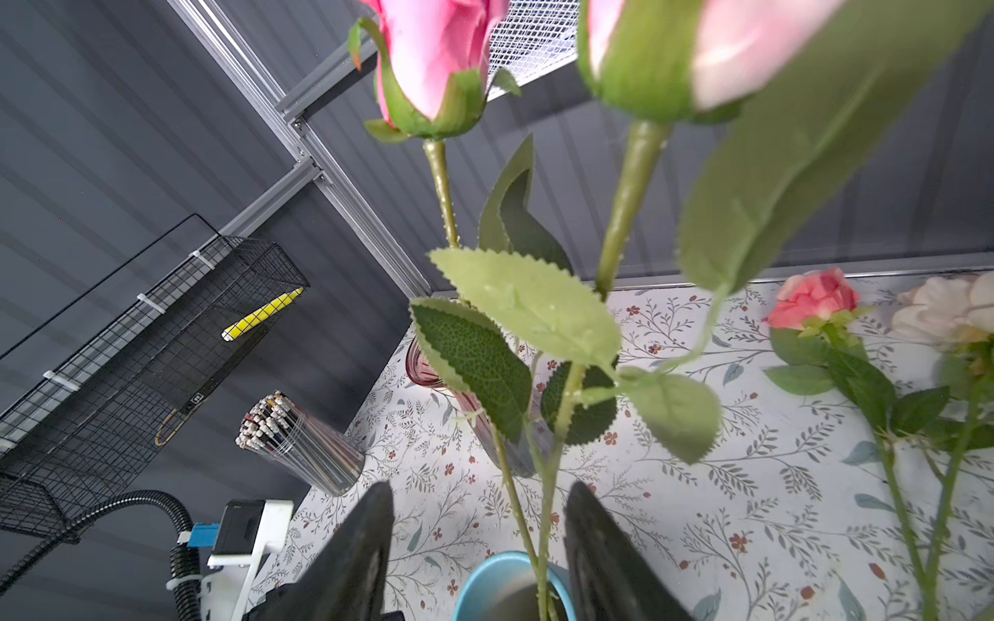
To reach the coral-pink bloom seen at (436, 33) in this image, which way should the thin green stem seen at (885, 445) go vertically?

up

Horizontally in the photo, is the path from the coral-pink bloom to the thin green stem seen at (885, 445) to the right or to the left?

right

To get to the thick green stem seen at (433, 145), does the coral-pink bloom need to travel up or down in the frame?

down

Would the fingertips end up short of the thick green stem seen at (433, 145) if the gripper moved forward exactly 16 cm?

no

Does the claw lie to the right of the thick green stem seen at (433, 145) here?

yes

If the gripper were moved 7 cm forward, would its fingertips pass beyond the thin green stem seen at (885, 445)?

no

